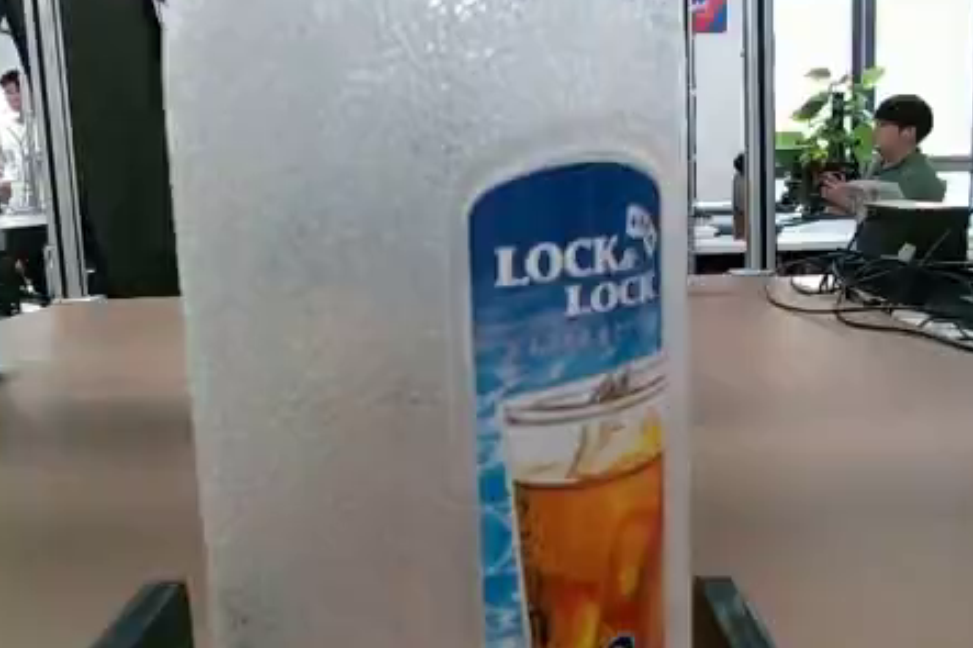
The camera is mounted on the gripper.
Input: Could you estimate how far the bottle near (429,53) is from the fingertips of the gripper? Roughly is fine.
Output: 4 in
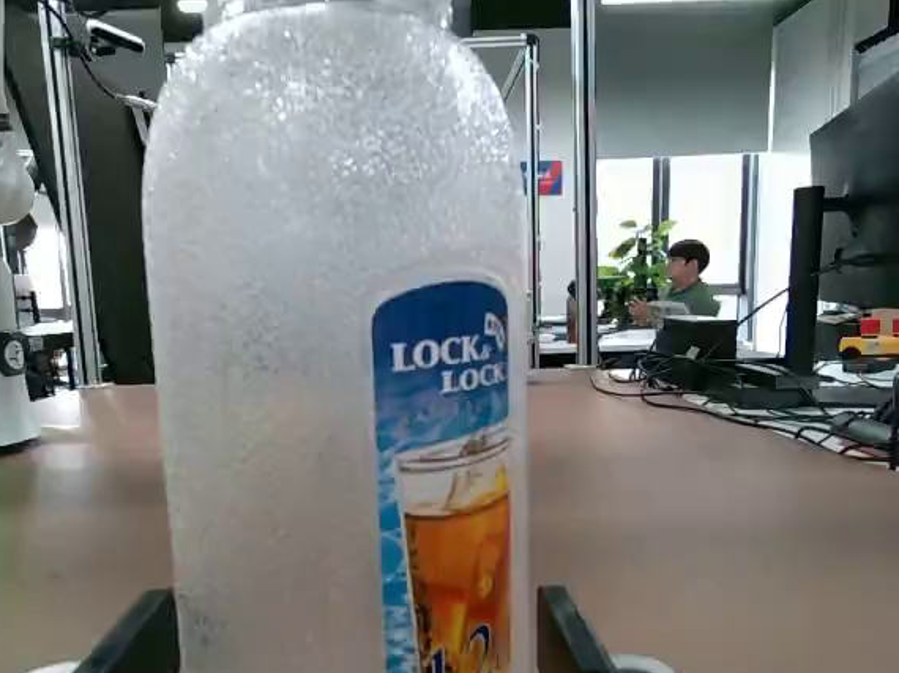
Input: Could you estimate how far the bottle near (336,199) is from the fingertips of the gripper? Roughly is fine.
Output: 4 in
